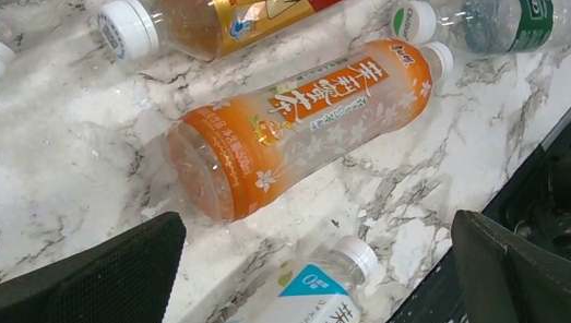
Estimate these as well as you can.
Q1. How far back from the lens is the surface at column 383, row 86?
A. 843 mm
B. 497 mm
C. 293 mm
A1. C

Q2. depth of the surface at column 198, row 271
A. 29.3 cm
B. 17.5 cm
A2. A

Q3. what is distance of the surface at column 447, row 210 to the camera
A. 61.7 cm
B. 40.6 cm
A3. B

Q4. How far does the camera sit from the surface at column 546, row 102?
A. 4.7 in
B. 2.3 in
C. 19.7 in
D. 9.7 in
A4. C

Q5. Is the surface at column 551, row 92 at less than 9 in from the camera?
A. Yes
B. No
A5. B

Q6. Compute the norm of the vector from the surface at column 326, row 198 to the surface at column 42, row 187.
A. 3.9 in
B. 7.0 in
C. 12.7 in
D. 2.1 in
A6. B

